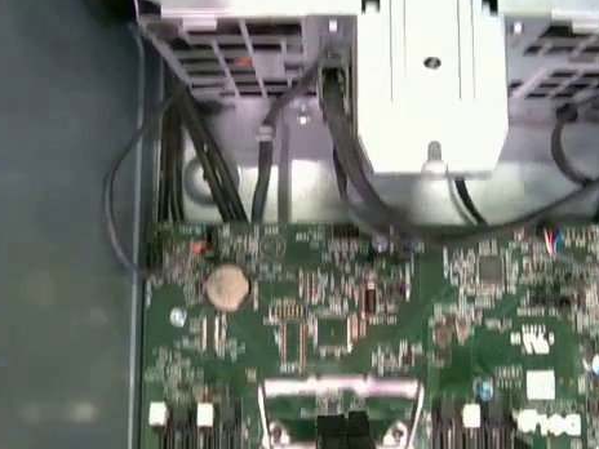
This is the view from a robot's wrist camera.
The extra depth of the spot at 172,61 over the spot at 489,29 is 1.9in.
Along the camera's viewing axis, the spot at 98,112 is 7.9in out.
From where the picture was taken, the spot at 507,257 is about 9.4in away.
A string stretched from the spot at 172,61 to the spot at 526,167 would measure 6.9in.
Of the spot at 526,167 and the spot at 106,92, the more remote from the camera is the spot at 526,167.
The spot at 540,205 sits 9.9in from the camera.
